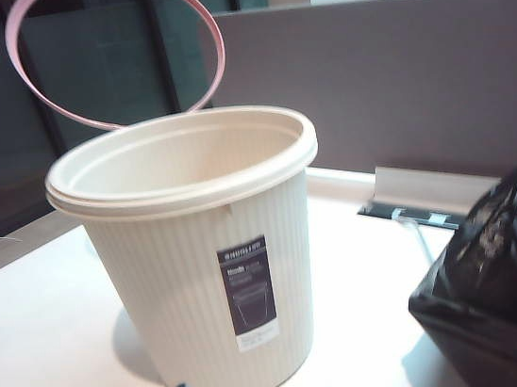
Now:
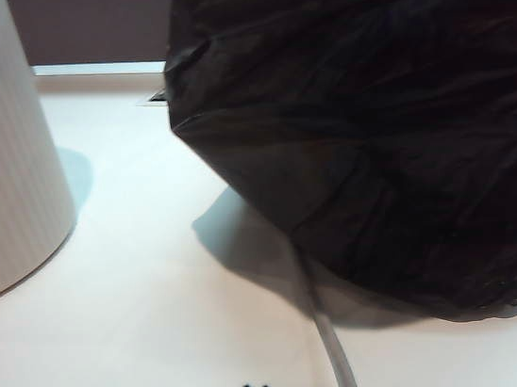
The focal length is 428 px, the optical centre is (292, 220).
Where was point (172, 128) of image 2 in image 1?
[410, 308]
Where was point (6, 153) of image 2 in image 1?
[295, 303]
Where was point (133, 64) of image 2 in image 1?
[345, 170]
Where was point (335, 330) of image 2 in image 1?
out of view
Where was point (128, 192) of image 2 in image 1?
[349, 312]
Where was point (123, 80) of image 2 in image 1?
[335, 182]
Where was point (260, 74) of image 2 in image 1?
[499, 325]
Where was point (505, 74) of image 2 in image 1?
out of view
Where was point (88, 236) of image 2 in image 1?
[323, 350]
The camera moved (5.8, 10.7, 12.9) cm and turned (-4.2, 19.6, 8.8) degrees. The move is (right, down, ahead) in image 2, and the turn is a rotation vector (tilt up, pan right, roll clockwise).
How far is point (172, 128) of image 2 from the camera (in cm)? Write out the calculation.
In image 1: (410, 308)
Lens distortion: small
With the camera's turn undone = (410, 308) rotated by (4.2, -19.6, -8.8) degrees = (270, 266)
Shift in y = 266 - 128 = 138 px
Pixels from centre = 266 - 220 = 46 px
Depth = (focal length × move down - pixels from centre × move ahead) / shift = (428 × 10.7 - 46 × 12.9) / 138 = (4579.6 - 593.4) / 138 = 3986.2 / 138 = 28.9 cm
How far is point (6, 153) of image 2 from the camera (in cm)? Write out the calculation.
In image 1: (295, 303)
Lens distortion: small
With the camera's turn undone = (295, 303) rotated by (4.2, -19.6, -8.8) degrees = (156, 284)
Shift in x = 156 - 6 = 150 px
Pixels from centre = 156 - 292 = -136 px
Depth = (focal length × move right - pixels from centre × move ahead) / shift = (428 × 5.8 - (-136) × 12.9) / 150 = (2482.4 - (-1754.4)) / 150 = 4236.8 / 150 = 28.2 cm
